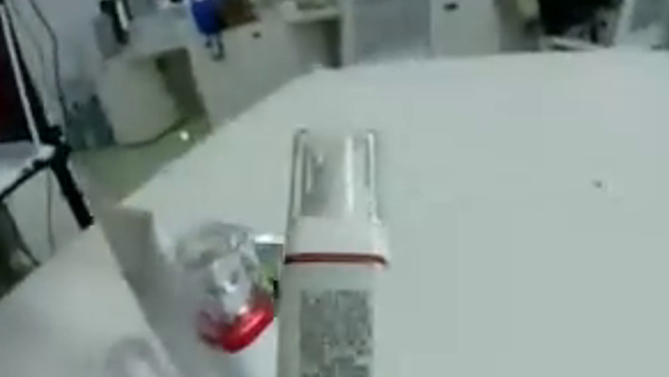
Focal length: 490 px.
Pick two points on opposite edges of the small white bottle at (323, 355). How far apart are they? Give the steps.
Physical span ~ 2.2 cm
Edges: (279, 355), (375, 355)
Span in pixels = 375 - 279 = 96 px
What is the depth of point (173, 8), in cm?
314.5
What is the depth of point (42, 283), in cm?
57.0
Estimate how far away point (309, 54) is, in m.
2.744
